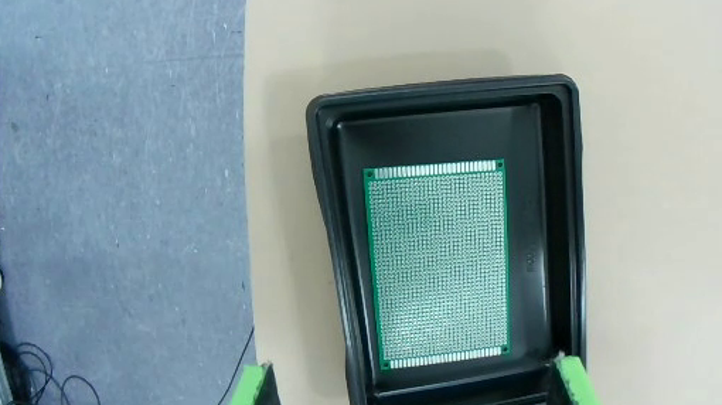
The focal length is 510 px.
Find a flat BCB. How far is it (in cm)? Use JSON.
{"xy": [438, 266], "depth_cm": 28.8}
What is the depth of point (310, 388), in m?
0.293
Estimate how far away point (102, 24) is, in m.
0.979
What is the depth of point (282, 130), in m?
0.266
